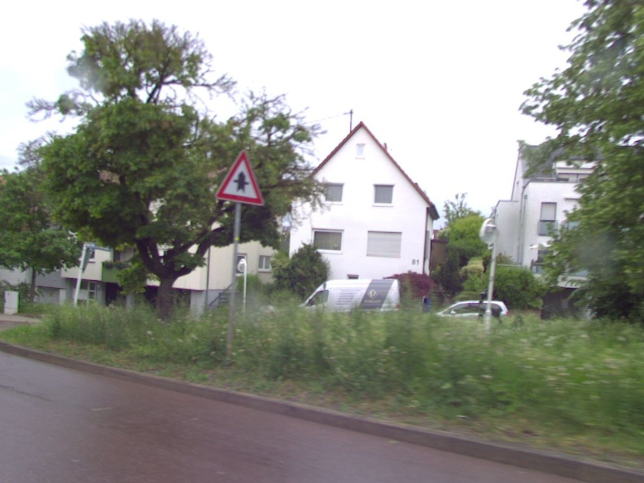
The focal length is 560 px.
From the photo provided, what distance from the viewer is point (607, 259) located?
45.2 ft

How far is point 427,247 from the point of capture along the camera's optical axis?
112 ft

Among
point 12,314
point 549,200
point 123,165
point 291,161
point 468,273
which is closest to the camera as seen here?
point 291,161

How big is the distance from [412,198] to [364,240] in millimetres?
3685

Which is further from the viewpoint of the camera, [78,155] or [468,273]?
[468,273]

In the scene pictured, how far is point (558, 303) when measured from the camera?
127 feet

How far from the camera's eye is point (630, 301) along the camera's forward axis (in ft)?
63.7

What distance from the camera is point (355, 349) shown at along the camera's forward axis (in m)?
7.02

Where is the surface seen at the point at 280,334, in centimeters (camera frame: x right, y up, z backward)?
(-53, -117, -721)

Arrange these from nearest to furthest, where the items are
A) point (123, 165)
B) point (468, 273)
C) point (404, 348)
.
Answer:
point (404, 348), point (123, 165), point (468, 273)

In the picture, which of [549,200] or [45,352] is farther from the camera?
[549,200]

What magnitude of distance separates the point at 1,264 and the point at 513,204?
3805 centimetres

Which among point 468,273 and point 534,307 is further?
point 468,273

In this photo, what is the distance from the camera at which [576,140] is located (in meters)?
17.5

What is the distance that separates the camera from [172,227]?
11.1 meters

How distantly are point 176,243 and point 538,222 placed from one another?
107ft

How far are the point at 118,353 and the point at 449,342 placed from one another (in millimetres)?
6463

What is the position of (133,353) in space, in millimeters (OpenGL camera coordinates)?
(-3100, -1788, -9155)

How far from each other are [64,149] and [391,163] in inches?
972

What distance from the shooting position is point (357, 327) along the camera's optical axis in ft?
24.8

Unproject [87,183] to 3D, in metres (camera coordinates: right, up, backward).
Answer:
(-4.34, 1.03, -10.45)

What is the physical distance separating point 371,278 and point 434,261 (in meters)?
6.99

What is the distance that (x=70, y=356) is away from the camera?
9733 mm
